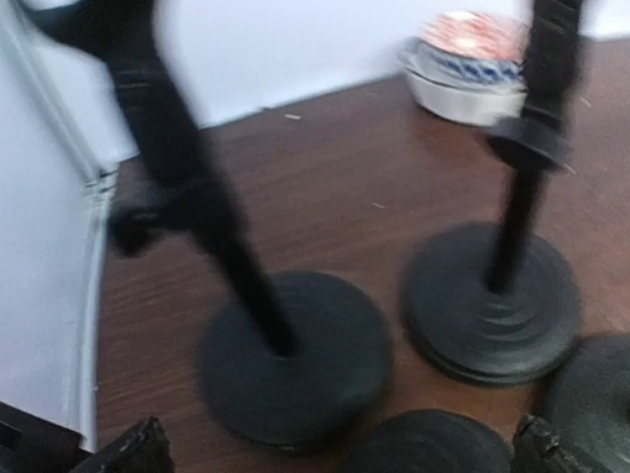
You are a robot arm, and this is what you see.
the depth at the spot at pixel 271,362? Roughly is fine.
The depth is 22cm.
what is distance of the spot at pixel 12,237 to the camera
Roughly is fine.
Approximately 29cm.
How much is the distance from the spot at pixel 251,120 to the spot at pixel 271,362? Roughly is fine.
Around 28cm.
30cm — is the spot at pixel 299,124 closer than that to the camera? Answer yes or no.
No
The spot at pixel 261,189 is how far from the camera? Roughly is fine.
It's about 35cm away.
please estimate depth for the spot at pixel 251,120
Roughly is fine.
I'd say 43cm.
